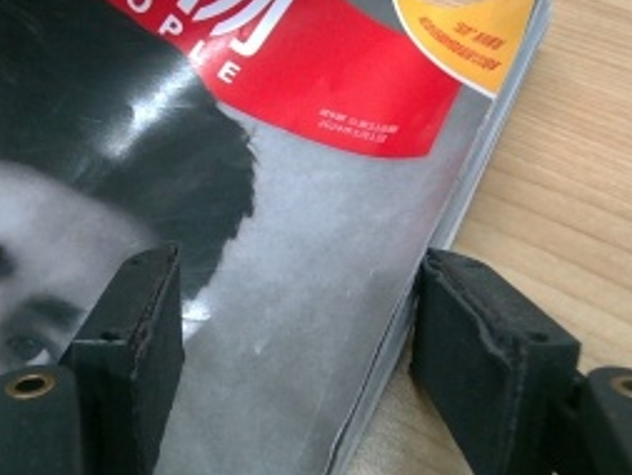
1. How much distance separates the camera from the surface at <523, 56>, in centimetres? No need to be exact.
13 centimetres
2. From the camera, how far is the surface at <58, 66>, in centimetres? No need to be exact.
14 centimetres
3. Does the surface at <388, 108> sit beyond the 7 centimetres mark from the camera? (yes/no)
Yes
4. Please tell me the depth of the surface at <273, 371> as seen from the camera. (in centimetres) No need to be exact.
9 centimetres
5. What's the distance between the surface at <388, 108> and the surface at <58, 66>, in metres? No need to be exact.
0.09 metres
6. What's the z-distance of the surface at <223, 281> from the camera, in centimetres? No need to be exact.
10 centimetres
